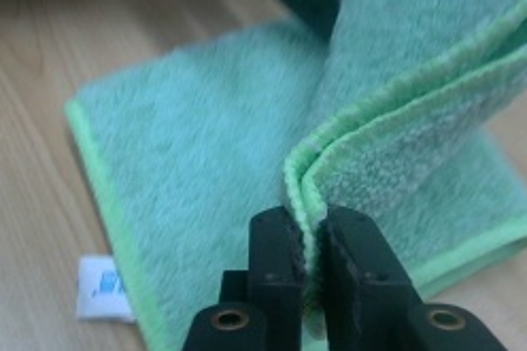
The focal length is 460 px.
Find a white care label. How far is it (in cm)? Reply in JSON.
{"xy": [103, 305], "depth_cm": 15.2}
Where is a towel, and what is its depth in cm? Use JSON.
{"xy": [273, 118], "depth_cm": 17.3}
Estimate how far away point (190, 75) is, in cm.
18.4
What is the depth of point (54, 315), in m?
0.153
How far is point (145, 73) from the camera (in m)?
0.183
